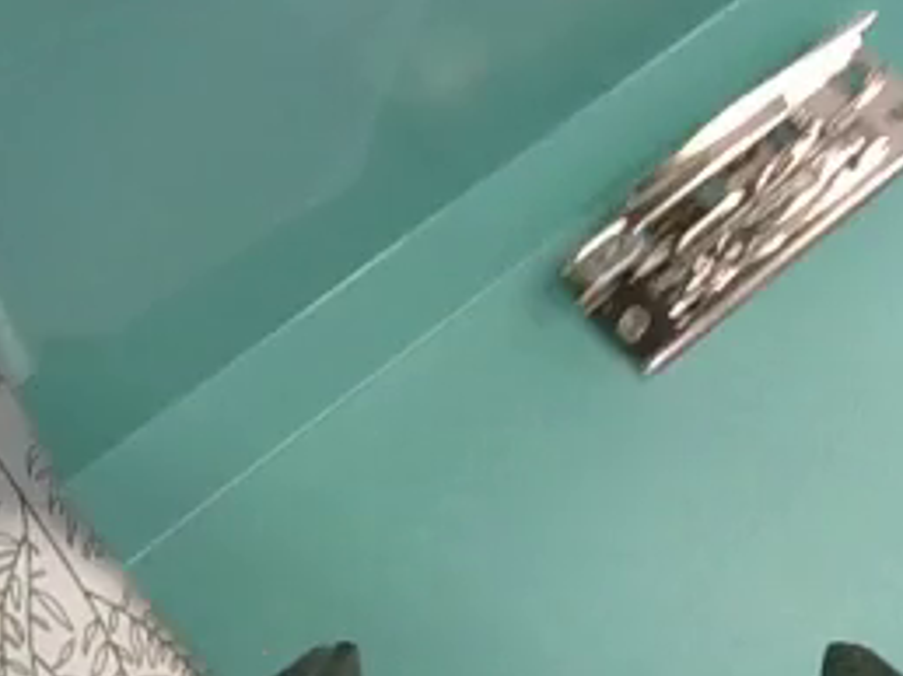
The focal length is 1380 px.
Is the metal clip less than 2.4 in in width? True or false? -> True
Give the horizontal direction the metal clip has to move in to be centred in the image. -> left
